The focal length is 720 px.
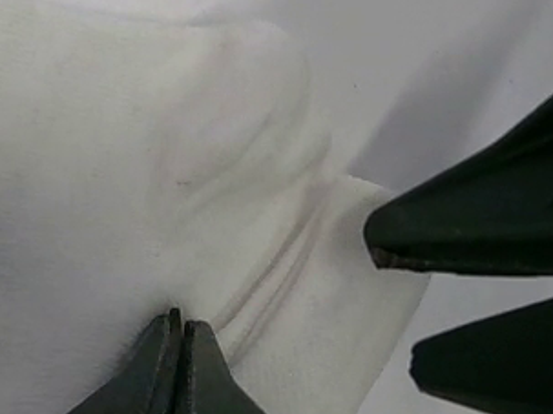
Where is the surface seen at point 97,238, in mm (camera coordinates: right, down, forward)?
(-37, 6, 144)

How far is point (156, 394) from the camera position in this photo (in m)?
0.098

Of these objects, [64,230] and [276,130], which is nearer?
[64,230]

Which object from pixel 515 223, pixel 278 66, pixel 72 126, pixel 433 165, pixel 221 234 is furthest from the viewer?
pixel 433 165

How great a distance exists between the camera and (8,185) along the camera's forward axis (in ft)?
0.437

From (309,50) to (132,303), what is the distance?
9.1cm

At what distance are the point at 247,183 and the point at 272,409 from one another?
54 millimetres

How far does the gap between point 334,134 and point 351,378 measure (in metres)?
0.067

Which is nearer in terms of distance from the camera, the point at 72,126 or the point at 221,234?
the point at 72,126

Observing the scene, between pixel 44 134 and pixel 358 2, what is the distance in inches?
4.53

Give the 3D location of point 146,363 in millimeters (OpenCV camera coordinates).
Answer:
(-20, 25, 110)

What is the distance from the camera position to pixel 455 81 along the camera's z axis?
24.9cm

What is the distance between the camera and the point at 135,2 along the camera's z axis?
162 mm

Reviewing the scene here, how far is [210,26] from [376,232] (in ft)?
0.228

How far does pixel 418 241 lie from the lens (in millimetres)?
134

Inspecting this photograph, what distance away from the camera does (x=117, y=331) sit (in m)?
0.144

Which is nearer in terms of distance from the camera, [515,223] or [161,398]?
[161,398]

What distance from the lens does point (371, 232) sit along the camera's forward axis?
5.65 inches

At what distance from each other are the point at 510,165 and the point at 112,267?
3.18 inches

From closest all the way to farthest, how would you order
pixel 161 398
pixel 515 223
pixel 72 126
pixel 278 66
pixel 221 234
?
pixel 161 398
pixel 515 223
pixel 72 126
pixel 221 234
pixel 278 66

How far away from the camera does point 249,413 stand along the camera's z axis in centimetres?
9.2

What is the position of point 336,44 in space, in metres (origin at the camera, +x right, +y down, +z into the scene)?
(0.017, -0.046, 0.208)

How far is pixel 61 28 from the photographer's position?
0.483 feet
